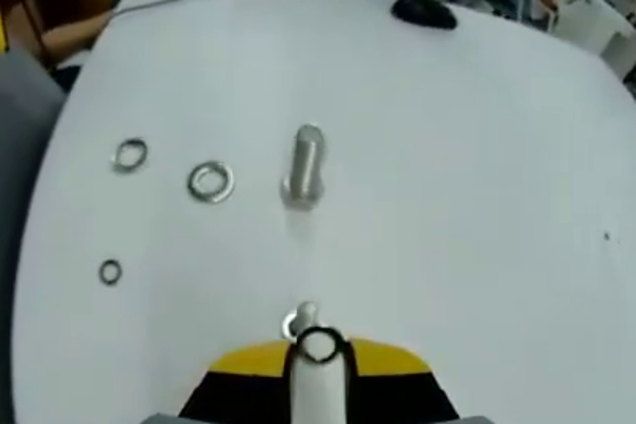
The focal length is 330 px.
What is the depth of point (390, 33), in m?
0.41
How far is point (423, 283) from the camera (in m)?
0.23
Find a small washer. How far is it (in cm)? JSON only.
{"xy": [211, 168], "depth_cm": 25.6}
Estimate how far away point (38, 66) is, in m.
0.25
